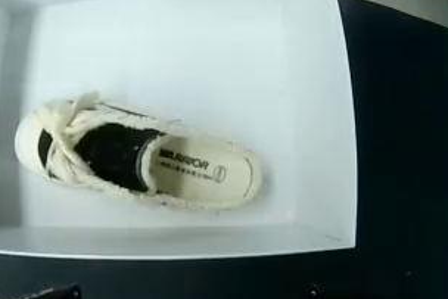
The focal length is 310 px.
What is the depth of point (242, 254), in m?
0.212
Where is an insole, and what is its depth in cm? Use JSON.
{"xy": [192, 168], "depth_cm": 31.6}
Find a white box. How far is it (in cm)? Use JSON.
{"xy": [199, 21], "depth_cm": 34.1}
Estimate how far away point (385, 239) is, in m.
0.348
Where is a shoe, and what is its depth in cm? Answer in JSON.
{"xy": [84, 142], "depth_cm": 27.8}
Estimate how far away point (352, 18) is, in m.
0.345
